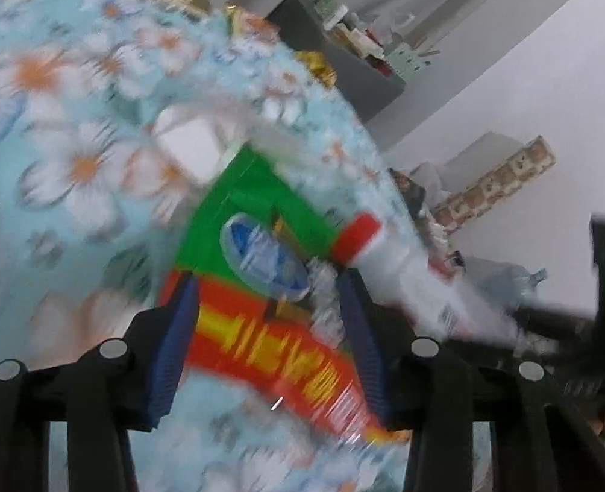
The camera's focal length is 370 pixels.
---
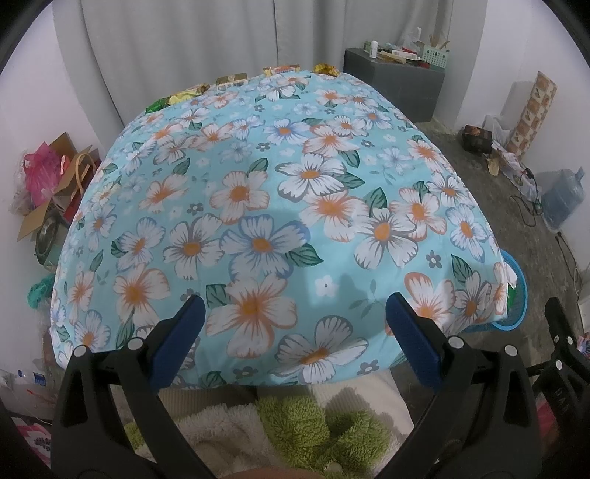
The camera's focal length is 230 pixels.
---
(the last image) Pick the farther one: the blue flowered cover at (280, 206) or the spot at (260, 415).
The blue flowered cover at (280, 206)
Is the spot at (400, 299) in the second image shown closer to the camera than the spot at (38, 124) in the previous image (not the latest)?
Yep
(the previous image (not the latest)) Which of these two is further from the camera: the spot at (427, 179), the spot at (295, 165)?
The spot at (427, 179)
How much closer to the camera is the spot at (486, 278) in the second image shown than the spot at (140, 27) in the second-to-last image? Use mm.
75 millimetres
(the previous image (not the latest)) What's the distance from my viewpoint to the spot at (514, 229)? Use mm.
~1712 millimetres
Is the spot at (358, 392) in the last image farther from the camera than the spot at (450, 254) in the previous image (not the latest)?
Nope
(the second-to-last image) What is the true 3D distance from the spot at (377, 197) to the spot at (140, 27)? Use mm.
~294 millimetres
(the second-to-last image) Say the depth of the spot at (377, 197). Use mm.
~400 millimetres
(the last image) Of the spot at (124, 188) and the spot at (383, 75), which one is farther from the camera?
The spot at (383, 75)
